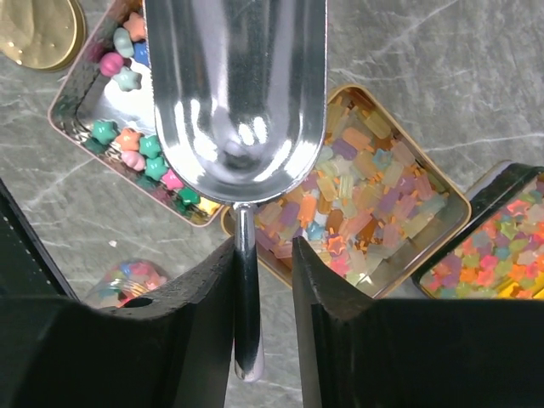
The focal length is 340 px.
**distance from camera to the spot at (58,69) (m)?**
0.317m

**Give me the range from the camera to the spot at (449,155). Report lengths in m.**
0.362m

**Camera distance of the gold tin at (374,200) (m)?**
0.354m

**Let me know the depth of the spot at (393,247). Report lengths in m.**
0.371m

**Given 0.71m, is the spot at (392,159) nearer the camera than that? True or false?**
true

**I need to know: is the spot at (413,291) over 0.2m from the camera? True or false?**
true

